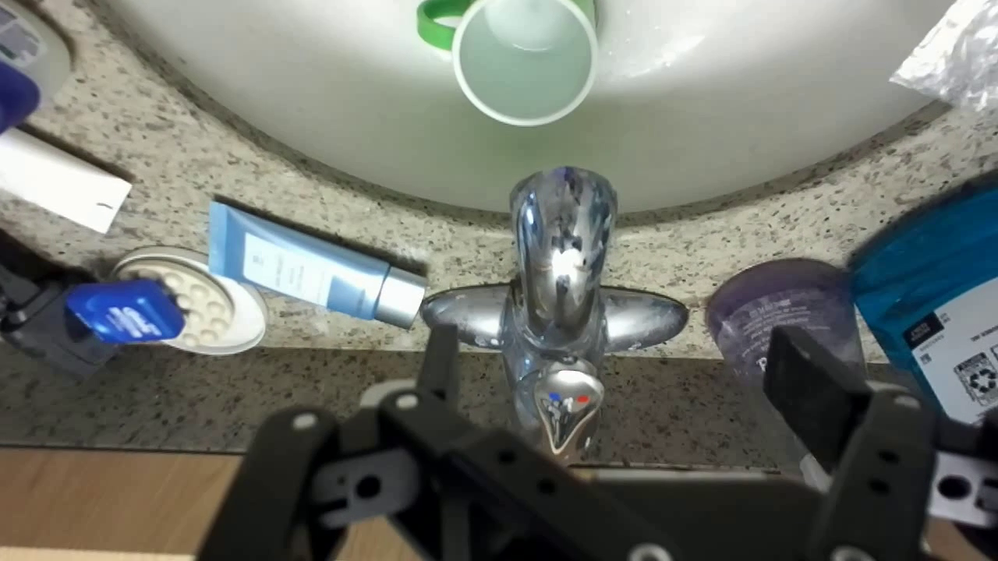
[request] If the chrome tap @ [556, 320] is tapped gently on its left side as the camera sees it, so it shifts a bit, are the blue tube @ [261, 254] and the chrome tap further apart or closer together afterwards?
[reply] Further apart.
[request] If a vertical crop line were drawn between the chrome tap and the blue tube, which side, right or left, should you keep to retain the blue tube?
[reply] Left.
